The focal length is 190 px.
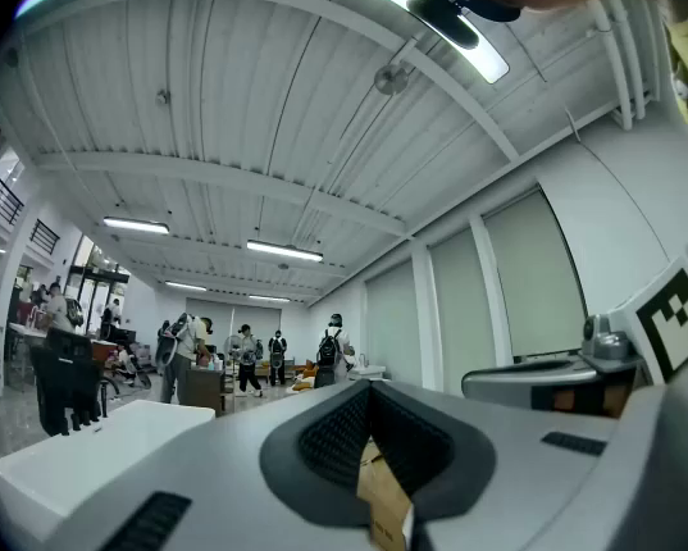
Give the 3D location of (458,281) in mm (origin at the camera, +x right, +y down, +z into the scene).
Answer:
(1424, 61, 2182)

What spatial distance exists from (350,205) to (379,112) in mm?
1171

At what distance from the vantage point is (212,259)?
12.759ft

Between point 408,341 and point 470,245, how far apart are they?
65.85 inches

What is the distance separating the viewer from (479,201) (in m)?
1.891

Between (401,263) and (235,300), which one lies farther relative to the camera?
(235,300)

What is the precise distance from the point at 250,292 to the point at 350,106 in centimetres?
464.7

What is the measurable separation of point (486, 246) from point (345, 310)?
3.330m

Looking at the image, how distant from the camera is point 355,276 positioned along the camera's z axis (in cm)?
436.7

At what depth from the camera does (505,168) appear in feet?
4.610

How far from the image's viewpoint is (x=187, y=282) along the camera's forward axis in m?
4.254

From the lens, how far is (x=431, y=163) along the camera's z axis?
177.2 cm

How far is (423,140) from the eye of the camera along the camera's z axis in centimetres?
154.3

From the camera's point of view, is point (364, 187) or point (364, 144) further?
point (364, 187)

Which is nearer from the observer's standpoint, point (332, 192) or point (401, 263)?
point (332, 192)

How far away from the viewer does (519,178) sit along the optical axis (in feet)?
4.738

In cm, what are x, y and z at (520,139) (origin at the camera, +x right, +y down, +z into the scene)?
(163.5, -135.6, 119.9)

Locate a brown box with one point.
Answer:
[383,500]
